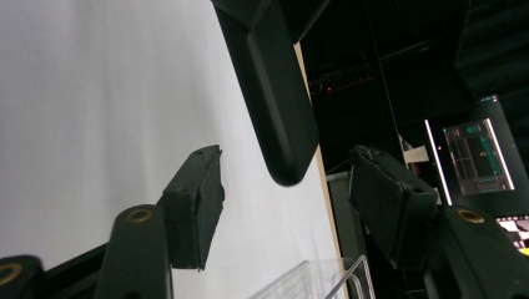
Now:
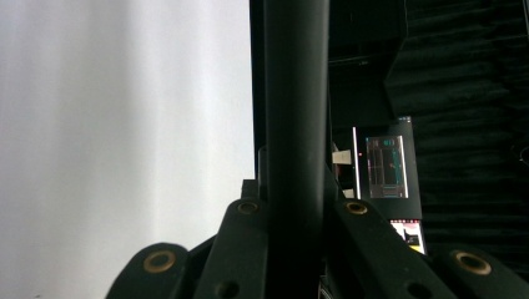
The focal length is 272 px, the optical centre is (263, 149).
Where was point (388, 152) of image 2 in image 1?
[475, 140]
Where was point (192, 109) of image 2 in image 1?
[233, 137]
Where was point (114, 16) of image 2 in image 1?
[154, 79]
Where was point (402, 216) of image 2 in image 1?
[512, 212]
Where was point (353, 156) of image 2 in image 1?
[431, 151]
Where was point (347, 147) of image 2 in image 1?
[422, 143]
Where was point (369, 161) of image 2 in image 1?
[453, 154]
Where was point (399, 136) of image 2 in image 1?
[486, 119]
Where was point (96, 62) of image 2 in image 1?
[145, 118]
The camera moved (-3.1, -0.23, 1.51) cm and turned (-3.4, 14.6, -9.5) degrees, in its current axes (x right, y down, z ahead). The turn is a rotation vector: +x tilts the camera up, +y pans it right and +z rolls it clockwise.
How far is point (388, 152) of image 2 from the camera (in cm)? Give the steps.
Same point in image 1: (475, 140)
Lens distortion: small
With the camera's turn undone = (475, 140) rotated by (3.4, -14.6, 9.5) degrees = (381, 151)
Disparity in x = 381 - 388 = -7 px, too small to triangulate
Depth ~ 160.7 cm
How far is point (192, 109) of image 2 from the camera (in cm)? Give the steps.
Same point in image 1: (233, 137)
Lens distortion: small
With the camera's turn undone = (233, 137) rotated by (3.4, -14.6, 9.5) degrees = (163, 108)
Disparity in x = 163 - 192 = -29 px
Pixels from centre = 163 - 263 = -100 px
Depth = (focal length * move right - pixels from centre * move ahead) / disparity = (272 * (-3.1) - (-100) * 1.51) / (-29) = (-843.2 - (-151)) / (-29) = -692.2 / (-29) = 23.9 cm
